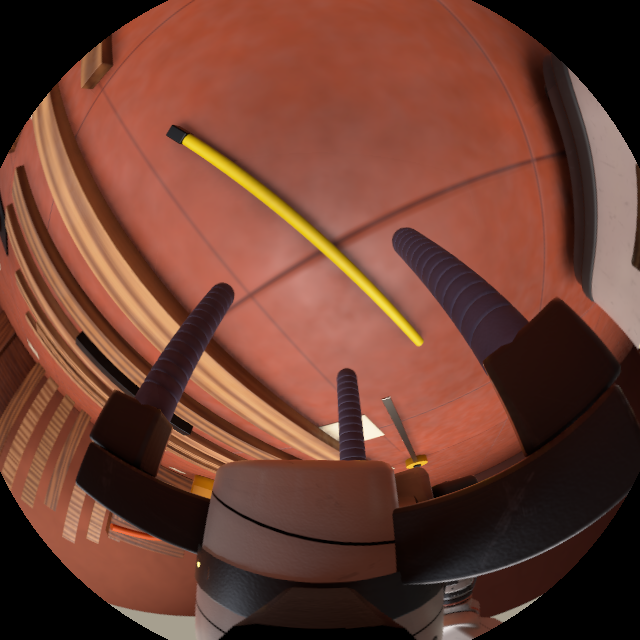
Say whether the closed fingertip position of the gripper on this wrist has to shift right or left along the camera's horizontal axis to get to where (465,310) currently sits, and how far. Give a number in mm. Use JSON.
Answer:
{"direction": "right", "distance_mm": 36}

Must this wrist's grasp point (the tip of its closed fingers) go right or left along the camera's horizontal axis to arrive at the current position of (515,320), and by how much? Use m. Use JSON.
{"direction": "right", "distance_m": 0.041}

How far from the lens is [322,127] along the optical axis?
0.521 ft

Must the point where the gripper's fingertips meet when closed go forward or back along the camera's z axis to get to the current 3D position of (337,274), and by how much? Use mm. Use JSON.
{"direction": "forward", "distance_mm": 122}

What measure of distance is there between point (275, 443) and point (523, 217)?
0.816 metres

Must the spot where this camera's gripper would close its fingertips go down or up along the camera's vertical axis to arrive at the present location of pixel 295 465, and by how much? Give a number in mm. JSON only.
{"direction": "down", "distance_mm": 37}

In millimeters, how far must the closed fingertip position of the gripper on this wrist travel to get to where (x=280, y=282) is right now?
146

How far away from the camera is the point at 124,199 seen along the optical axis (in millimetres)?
182

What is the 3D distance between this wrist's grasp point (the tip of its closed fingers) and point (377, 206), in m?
0.152

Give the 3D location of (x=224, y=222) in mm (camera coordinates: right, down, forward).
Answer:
(-115, -118, 221)

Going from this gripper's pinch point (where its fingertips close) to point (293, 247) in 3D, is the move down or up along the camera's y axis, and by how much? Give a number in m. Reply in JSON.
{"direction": "up", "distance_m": 0.078}

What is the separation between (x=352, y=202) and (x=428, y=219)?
0.312ft

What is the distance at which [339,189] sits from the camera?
0.660 ft

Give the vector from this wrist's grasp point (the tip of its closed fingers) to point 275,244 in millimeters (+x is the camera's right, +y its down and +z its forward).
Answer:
(-56, -82, 99)

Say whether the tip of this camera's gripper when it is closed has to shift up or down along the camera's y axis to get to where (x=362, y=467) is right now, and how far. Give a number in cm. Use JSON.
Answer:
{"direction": "down", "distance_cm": 3.7}

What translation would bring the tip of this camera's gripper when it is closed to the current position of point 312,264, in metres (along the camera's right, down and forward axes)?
(-0.012, -0.060, 0.115)

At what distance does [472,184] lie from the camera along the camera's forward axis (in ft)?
0.586

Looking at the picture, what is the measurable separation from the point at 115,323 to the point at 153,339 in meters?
0.172

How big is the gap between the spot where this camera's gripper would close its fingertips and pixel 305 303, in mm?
150

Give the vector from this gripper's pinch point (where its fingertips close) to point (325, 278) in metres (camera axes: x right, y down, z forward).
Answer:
(0.005, -0.044, 0.126)
